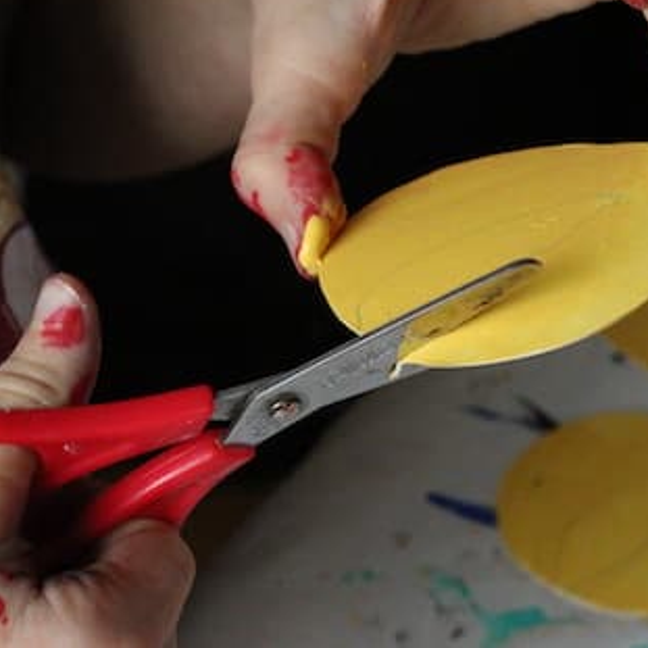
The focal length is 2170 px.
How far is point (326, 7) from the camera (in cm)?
44.1
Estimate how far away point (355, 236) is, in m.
0.435
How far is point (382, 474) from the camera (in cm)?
51.2
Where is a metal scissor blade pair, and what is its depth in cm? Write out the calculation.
Pixel: (359, 359)
Opposite edges: (226, 438), (538, 267)
Span in pixels = √((538 - 226)² + (438 - 267)²) = 356 px
Physical span ≈ 6.6 cm
Depth = focal length · physical span / span in pixels = 2170 · 6.6 / 356 = 40.2 cm
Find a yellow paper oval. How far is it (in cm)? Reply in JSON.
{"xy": [515, 217], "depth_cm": 43.4}
